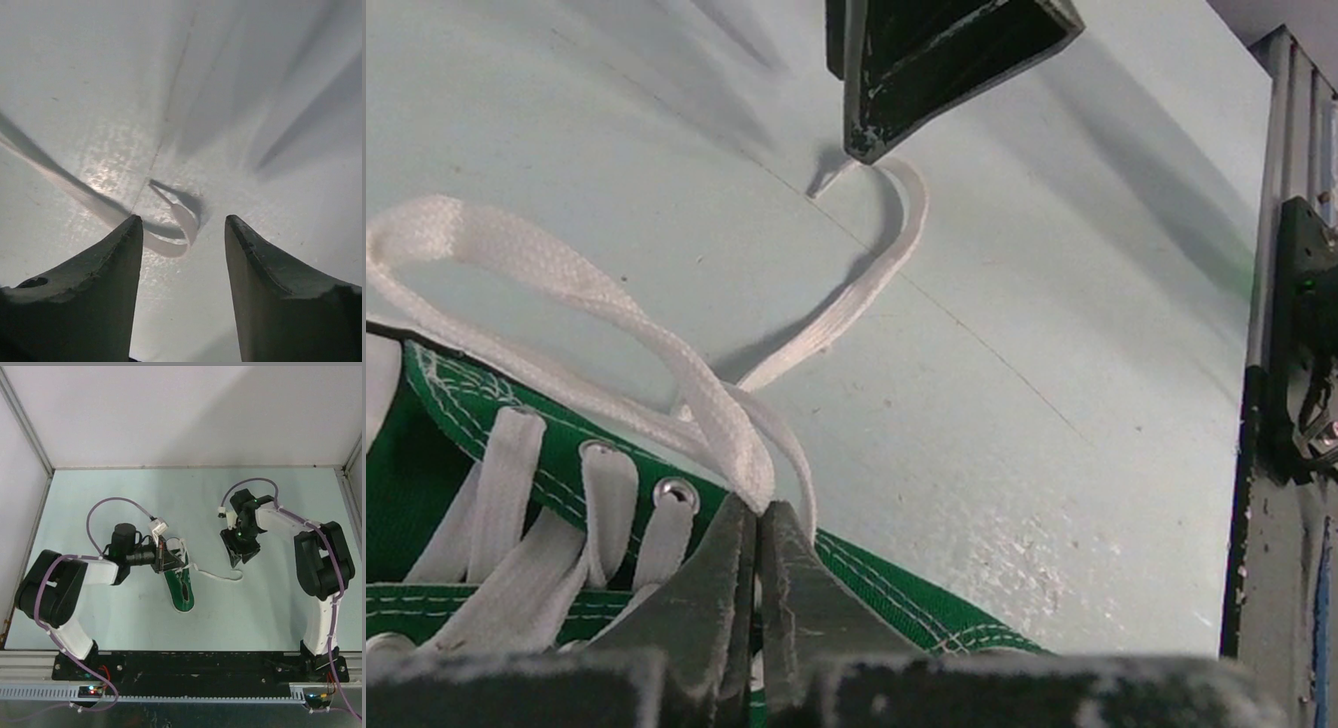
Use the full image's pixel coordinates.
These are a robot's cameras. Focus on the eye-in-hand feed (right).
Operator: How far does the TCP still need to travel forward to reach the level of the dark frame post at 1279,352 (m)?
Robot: 0.214 m.
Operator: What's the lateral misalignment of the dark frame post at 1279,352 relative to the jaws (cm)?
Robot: Right: 28.6 cm.
